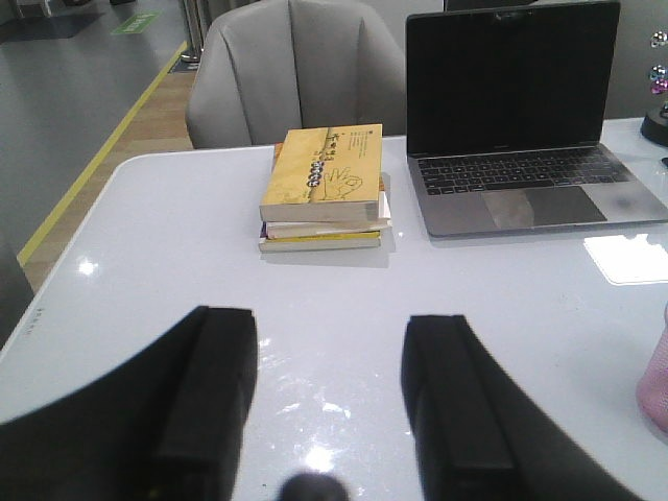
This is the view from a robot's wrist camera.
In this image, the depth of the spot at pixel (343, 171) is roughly 66.0 cm.
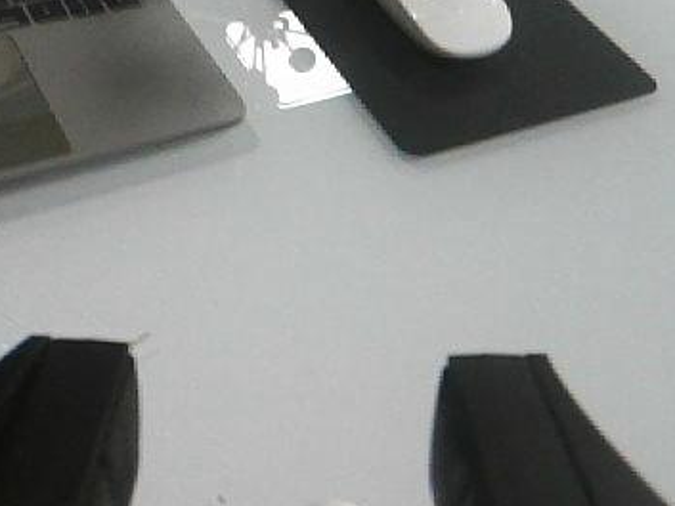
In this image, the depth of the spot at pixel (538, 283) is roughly 40.5 cm.
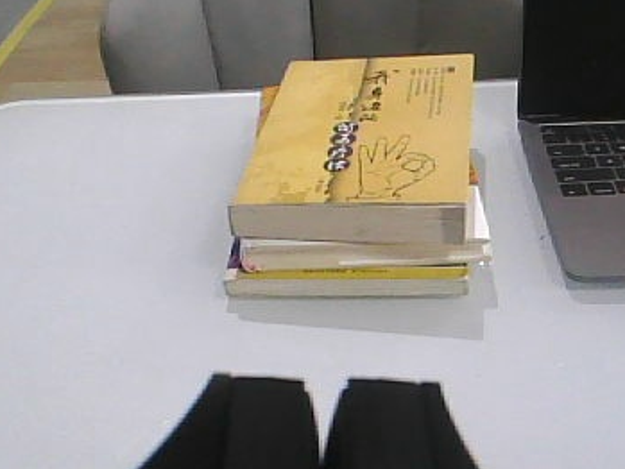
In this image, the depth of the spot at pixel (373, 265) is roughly 54.3 cm.
